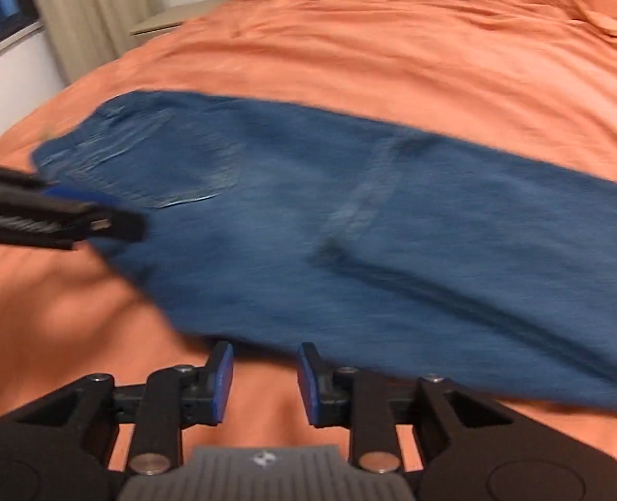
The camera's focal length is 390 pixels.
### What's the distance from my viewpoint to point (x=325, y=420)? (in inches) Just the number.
3.5

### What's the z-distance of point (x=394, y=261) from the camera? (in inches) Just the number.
9.8

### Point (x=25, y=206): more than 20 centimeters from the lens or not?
no

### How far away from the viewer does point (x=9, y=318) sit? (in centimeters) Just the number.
24.9

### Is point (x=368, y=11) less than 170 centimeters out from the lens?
yes

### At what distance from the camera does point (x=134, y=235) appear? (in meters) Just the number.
0.196

